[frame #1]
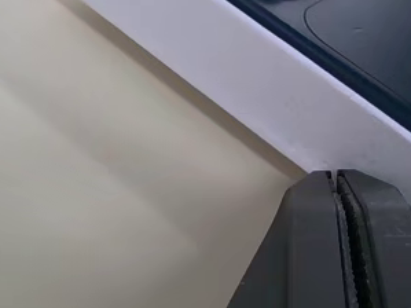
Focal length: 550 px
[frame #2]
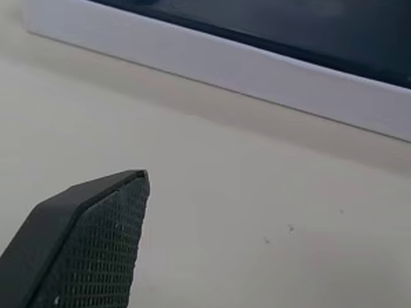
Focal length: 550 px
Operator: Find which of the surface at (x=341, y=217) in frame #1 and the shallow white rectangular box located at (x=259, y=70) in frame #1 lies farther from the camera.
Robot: shallow white rectangular box located at (x=259, y=70) in frame #1
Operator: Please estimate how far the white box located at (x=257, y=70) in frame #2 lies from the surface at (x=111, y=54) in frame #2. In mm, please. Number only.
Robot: 58
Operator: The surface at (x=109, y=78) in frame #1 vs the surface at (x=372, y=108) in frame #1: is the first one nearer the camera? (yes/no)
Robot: No
